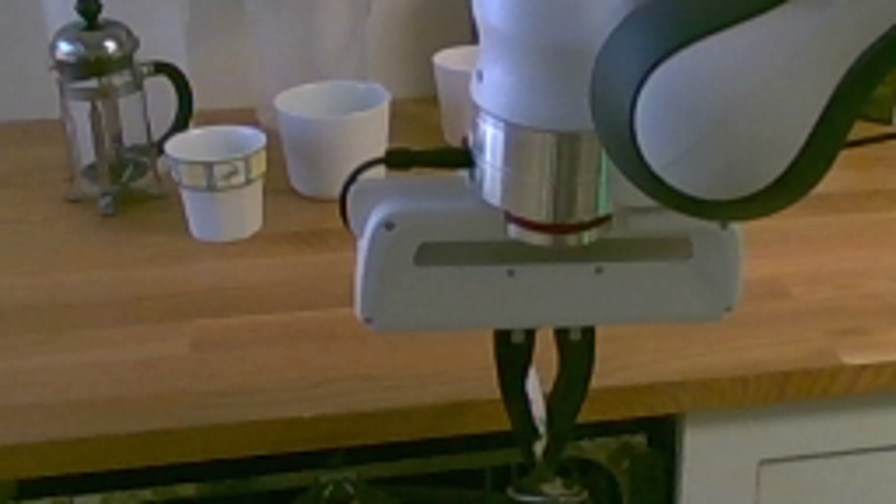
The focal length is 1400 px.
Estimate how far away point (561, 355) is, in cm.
74.9
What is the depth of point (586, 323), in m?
0.740
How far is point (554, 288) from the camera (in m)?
0.718
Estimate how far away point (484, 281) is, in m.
0.711
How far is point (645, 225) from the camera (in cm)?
69.4
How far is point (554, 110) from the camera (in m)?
0.642
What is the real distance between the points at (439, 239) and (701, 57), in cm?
21.7
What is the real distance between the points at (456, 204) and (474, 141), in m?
0.033
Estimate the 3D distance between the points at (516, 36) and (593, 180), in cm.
7.9
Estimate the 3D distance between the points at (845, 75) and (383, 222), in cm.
25.8
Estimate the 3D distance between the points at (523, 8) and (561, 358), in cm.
21.0
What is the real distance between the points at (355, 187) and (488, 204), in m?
0.066
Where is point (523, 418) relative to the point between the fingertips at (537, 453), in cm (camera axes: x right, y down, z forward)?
-0.7, -2.3, -2.8
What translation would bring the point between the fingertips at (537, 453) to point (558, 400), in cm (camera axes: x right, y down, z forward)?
1.2, -3.3, -3.1
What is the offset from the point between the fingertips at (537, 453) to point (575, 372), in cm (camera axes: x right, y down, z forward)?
2.1, -4.9, -3.9
